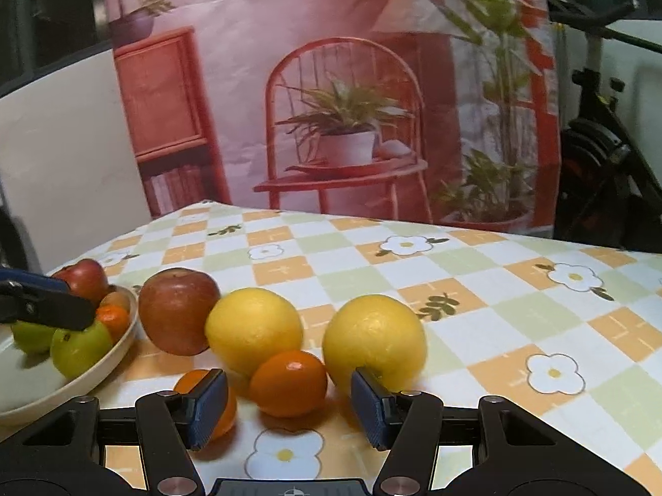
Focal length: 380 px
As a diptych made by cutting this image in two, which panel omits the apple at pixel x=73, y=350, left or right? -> right
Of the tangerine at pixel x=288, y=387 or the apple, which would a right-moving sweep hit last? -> the tangerine
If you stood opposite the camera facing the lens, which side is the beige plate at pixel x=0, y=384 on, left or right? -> right
